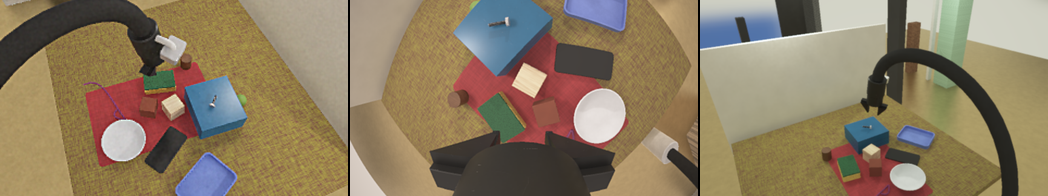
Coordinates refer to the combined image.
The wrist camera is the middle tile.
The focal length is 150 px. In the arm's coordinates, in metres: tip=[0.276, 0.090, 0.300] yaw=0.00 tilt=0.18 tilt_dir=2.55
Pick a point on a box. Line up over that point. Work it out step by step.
Box: pixel (502, 37)
Where the gripper would land: (538, 91)
Gap right in the image ~ -0.073 m
Gap up in the image ~ 0.123 m
Image right, in the arm's axes = (cos(yaw), sin(yaw)) = (cos(0.00), sin(0.00)) = (1.000, 0.000)
Image up, in the arm's axes = (-sin(yaw), cos(yaw)) = (0.000, 1.000)
Move = gap right * image right + gap up * image up = -0.073 * (1.000, 0.000) + 0.123 * (0.000, 1.000) = (-0.073, 0.123) m
New position = tip + move = (0.276, 0.090) + (-0.073, 0.123) = (0.203, 0.213) m
Distance to move = sqrt((-0.073)**2 + 0.123**2) = 0.143 m
Lined up already (within 0.02 m)? 0.143 >= 0.02, so no
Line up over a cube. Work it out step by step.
Cube: pixel (546, 111)
Where the gripper would land: (538, 91)
Gap right in the image ~ 0.019 m
Gap up in the image ~ -0.037 m
Image right, in the arm's axes = (cos(yaw), sin(yaw)) = (cos(0.00), sin(0.00)) = (1.000, 0.000)
Image up, in the arm's axes = (-sin(yaw), cos(yaw)) = (0.000, 1.000)
Move = gap right * image right + gap up * image up = 0.019 * (1.000, 0.000) + (-0.037) * (0.000, 1.000) = (0.019, -0.037) m
New position = tip + move = (0.276, 0.090) + (0.019, -0.037) = (0.295, 0.053) m
Distance to move = sqrt(0.019**2 + (-0.037)**2) = 0.042 m
Lined up already (within 0.02 m)? 0.042 >= 0.02, so no
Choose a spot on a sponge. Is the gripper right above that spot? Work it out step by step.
Sponge: pixel (502, 116)
Where the gripper would land: (538, 91)
Gap right in the image ~ -0.086 m
Gap up in the image ~ -0.060 m
Image right, in the arm's axes = (cos(yaw), sin(yaw)) = (cos(0.00), sin(0.00)) = (1.000, 0.000)
Image up, in the arm's axes = (-sin(yaw), cos(yaw)) = (0.000, 1.000)
Move = gap right * image right + gap up * image up = -0.086 * (1.000, 0.000) + (-0.060) * (0.000, 1.000) = (-0.086, -0.060) m
New position = tip + move = (0.276, 0.090) + (-0.086, -0.060) = (0.190, 0.030) m
Distance to move = sqrt((-0.086)**2 + (-0.060)**2) = 0.105 m
Lined up (within 0.02 m)? 0.105 >= 0.02, so no
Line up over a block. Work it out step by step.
Block: pixel (529, 80)
Where the gripper would land: (538, 91)
Gap right in the image ~ -0.018 m
Gap up in the image ~ 0.033 m
Image right, in the arm's axes = (cos(yaw), sin(yaw)) = (cos(0.00), sin(0.00)) = (1.000, 0.000)
Image up, in the arm's axes = (-sin(yaw), cos(yaw)) = (0.000, 1.000)
Move = gap right * image right + gap up * image up = -0.018 * (1.000, 0.000) + 0.033 * (0.000, 1.000) = (-0.018, 0.033) m
New position = tip + move = (0.276, 0.090) + (-0.018, 0.033) = (0.258, 0.123) m
Distance to move = sqrt((-0.018)**2 + 0.033**2) = 0.038 m
Lined up already (within 0.02 m)? 0.038 >= 0.02, so no
